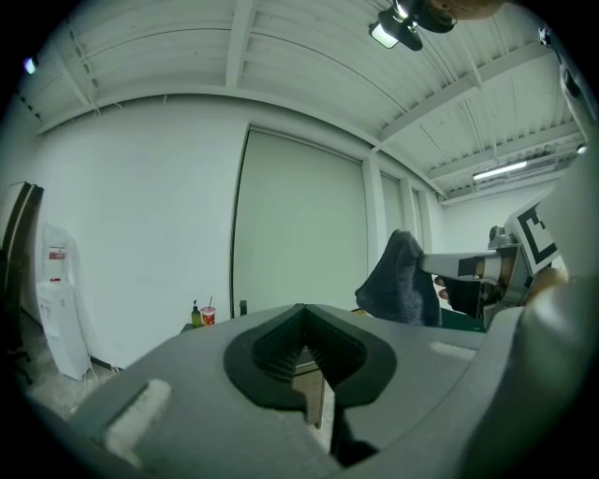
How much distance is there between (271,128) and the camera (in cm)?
123.8

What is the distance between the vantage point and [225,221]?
0.92 m

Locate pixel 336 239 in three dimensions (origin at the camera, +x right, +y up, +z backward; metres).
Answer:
(0.372, -0.035, -1.455)

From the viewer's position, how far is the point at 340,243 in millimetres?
1472

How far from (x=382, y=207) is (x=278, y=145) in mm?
1438

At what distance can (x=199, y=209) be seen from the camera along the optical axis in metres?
0.85

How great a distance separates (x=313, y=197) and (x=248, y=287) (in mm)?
1028

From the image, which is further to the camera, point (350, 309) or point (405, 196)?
point (405, 196)

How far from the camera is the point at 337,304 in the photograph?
4.560 ft

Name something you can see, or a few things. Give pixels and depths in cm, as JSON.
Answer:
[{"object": "cloth", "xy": [400, 280], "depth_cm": 17.1}]

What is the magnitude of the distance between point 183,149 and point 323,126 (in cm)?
139.7

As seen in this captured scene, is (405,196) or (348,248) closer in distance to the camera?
(348,248)

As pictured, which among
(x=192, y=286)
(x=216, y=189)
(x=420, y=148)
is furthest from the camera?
(x=420, y=148)

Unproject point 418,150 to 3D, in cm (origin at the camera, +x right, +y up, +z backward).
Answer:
(192.9, 142.3, -168.9)

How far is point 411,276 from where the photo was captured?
6.38 inches

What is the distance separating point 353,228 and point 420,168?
2203 mm

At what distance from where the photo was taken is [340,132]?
143.9cm

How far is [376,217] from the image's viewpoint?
158.5 cm
